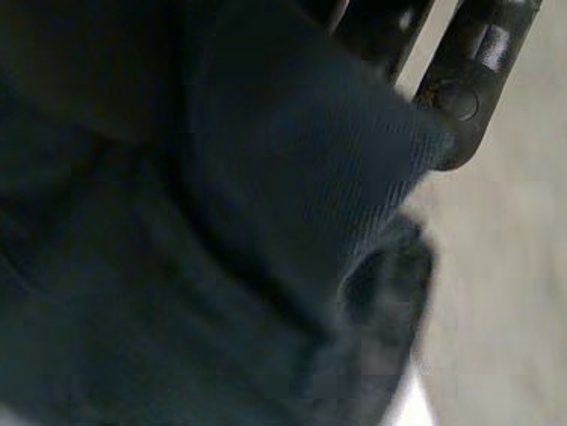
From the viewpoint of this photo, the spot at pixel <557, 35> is 56.3 cm away.
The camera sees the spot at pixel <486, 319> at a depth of 61.3 cm.
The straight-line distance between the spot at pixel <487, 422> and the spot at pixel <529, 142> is 28.0 cm.
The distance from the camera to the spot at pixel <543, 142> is 57.6 cm.
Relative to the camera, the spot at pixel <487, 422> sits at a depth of 62.0 cm.
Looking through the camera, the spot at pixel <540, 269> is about 58.6 cm away.
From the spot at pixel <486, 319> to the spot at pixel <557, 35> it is 28.6 cm.
